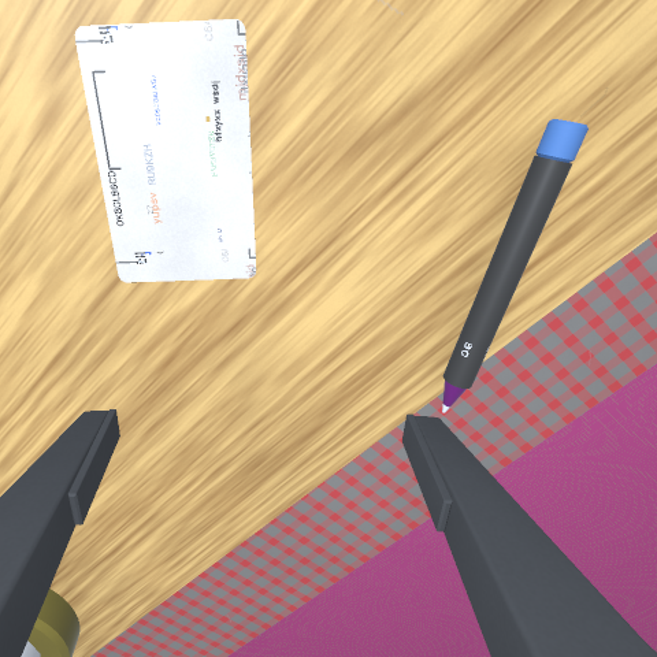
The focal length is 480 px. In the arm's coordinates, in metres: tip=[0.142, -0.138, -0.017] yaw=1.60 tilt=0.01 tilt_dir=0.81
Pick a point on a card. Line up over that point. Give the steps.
Card: at (173, 147)
Where the gripper would land: (261, 308)
Gap right in the image: about -0.031 m
Gap up in the image: about 0.062 m
Image right, in the arm's axes = (cos(yaw), sin(yaw)) = (cos(1.60), sin(1.60)) = (-0.029, 1.000)
Image up, in the arm's axes = (-sin(yaw), cos(yaw)) = (-1.000, -0.029)
Move = gap right * image right + gap up * image up = -0.031 * (-0.029, 1.000) + 0.062 * (-1.000, -0.029) = (-0.061, -0.033) m
Goal = tip + move = (0.142, -0.138) + (-0.061, -0.033) = (0.081, -0.171) m
Distance to move = sqrt((-0.061)^2 + (-0.033)^2) = 0.069 m
Lined up before the move (within 0.02 m)? 0.069 >= 0.02, so no
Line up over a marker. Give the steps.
Marker: at (512, 253)
Where the gripper would land: (261, 308)
Gap right in the image: about 0.090 m
Gap up in the image: about 0.028 m
Image right, in the arm's axes = (cos(yaw), sin(yaw)) = (cos(1.60), sin(1.60)) = (-0.029, 1.000)
Image up, in the arm's axes = (-sin(yaw), cos(yaw)) = (-1.000, -0.029)
Move = gap right * image right + gap up * image up = 0.090 * (-0.029, 1.000) + 0.028 * (-1.000, -0.029) = (-0.031, 0.089) m
Goal = tip + move = (0.142, -0.138) + (-0.031, 0.089) = (0.111, -0.049) m
Distance to move = sqrt((-0.031)^2 + 0.089^2) = 0.094 m
Lined up before the move (within 0.02 m)? 0.094 >= 0.02, so no
